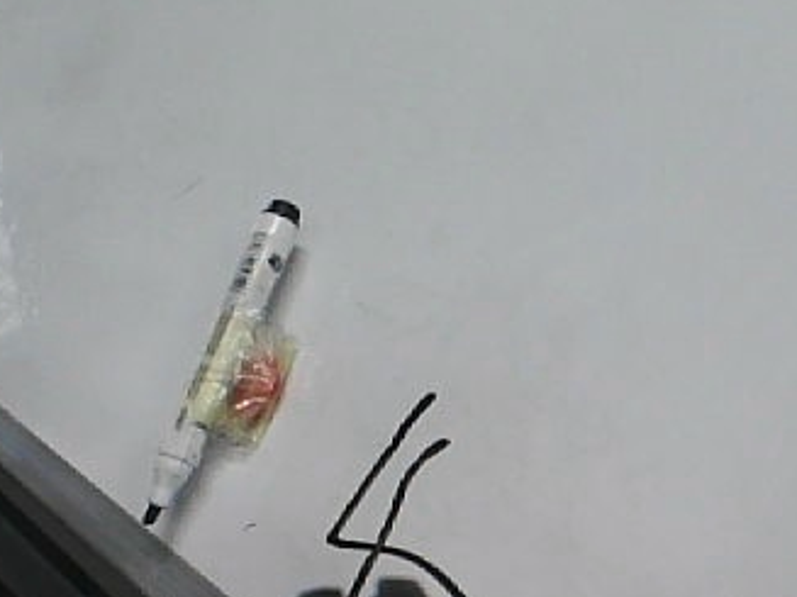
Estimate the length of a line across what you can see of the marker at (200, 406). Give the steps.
Physical span ≈ 13.0 cm
Edge pixels: (150, 524), (289, 202)
Span in the image = √((289 − 150)² + (524 − 202)²) = 351 px
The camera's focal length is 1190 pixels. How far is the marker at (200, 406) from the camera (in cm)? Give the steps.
Depth = focal length × physical span / span in the image = 1190 × 13.0 / 351 = 44.1 cm
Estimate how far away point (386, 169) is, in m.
0.459
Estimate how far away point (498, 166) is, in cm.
42.8
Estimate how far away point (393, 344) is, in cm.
42.3
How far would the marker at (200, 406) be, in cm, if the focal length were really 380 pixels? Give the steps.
Depth = focal length × physical span / span in the image = 380 × 13.0 / 351 = 14.1 cm
